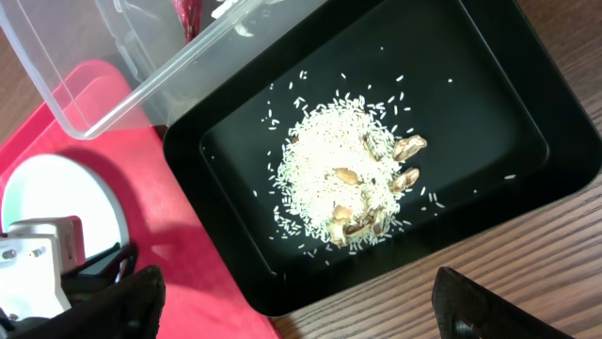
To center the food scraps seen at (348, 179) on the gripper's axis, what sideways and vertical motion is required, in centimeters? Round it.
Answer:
Right 4 cm and down 4 cm
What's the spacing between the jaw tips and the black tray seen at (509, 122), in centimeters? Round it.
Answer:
21 cm
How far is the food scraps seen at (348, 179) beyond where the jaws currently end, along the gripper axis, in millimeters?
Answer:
152 mm
